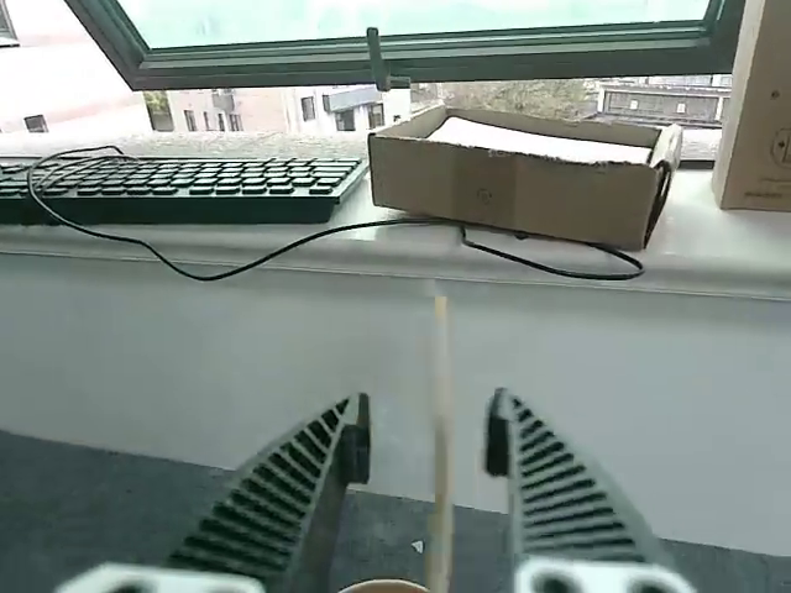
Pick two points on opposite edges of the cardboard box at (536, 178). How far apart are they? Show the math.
Actual span ~ 18.9 cm
Endpoints: (370, 165), (668, 189)
Span in pixels = sqrt((668 - 370)**2 + (189 - 165)**2) = 299 px
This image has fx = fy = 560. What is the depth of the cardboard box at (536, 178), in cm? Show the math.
Depth = focal length * actual span / span in pixels = 560 * 18.9 / 299 = 35.4 cm
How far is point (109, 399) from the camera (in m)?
0.560
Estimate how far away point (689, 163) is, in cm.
48.9
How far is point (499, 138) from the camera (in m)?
0.417
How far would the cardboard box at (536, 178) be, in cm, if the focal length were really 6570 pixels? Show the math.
Depth = focal length * actual span / span in pixels = 6570 * 18.9 / 299 = 415.3 cm
